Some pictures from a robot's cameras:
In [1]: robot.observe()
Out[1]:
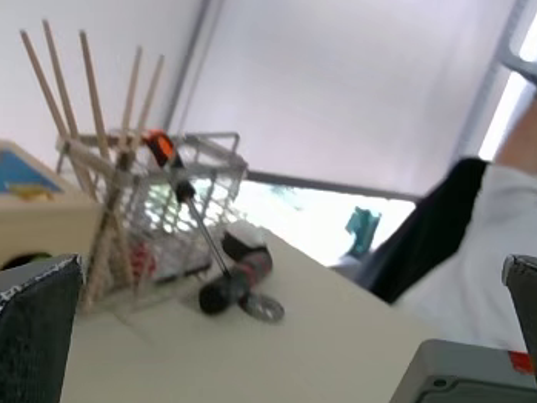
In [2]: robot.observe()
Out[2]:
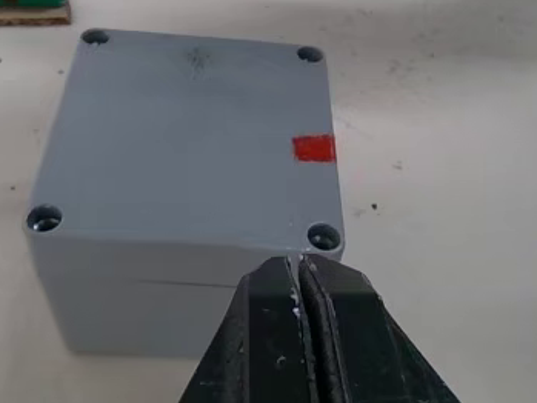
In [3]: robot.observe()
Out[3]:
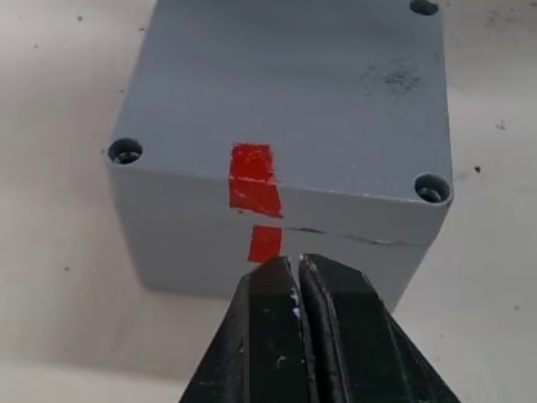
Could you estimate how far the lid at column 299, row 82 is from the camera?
I'd say 14.4 cm.
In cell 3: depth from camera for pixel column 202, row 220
About 13.8 cm from the camera.
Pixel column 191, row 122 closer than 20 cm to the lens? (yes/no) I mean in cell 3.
yes
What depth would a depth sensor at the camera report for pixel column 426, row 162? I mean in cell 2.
About 23.6 cm.
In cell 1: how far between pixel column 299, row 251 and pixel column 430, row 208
approx 31.1 cm
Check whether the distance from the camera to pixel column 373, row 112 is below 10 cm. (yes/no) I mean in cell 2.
no
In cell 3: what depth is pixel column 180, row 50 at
14.8 cm or so.
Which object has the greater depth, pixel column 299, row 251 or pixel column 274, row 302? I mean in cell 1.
Pixel column 299, row 251 is more distant.
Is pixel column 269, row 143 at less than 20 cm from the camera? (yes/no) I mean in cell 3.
yes
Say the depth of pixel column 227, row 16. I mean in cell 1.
Maybe 115.6 cm.
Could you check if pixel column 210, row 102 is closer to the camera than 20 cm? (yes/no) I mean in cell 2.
yes
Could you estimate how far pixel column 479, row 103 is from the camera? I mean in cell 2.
Depth: 26.5 cm.
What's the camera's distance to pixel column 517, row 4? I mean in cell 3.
Depth: 26.5 cm.
